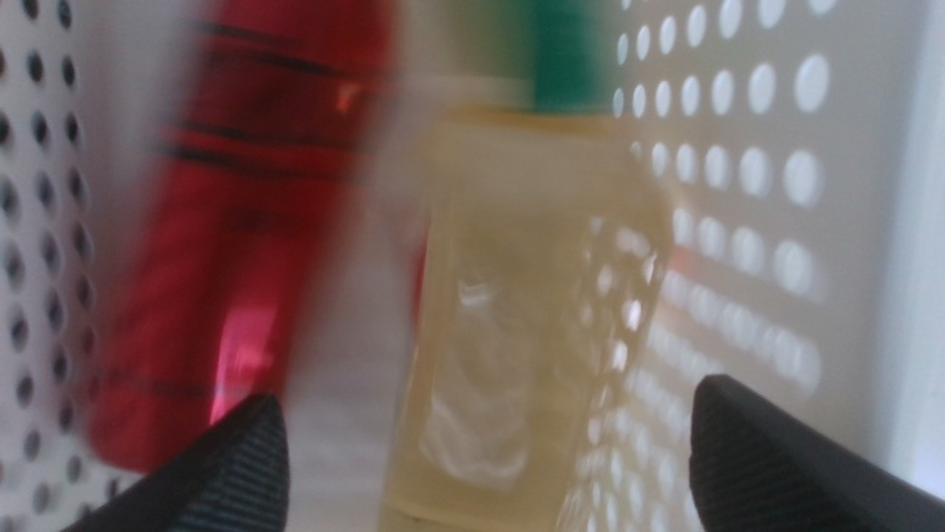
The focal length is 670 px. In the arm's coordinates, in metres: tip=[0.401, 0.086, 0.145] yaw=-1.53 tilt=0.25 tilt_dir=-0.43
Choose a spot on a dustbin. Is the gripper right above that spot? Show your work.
Dustbin: pixel (737, 163)
Where the gripper would land: (449, 318)
Offset right in the picture: about 0.095 m
Offset up in the picture: about 0.047 m
Picture right, in the arm's axes = (cos(yaw), sin(yaw)) = (cos(-1.53), sin(-1.53)) = (0.041, -0.999)
Picture up, in the arm's axes = (-sin(yaw), cos(yaw)) = (0.999, 0.041)
Move = offset right * picture right + offset up * picture up = 0.095 * (0.041, -0.999) + 0.047 * (0.999, 0.041) = (0.051, -0.093) m
Target = tip + move = (0.401, 0.086) + (0.051, -0.093) = (0.452, -0.007) m
Length of the move = sqrt(0.051^2 + (-0.093)^2) = 0.106 m
Lined up (within 0.02 m)? 0.106 >= 0.02, so no
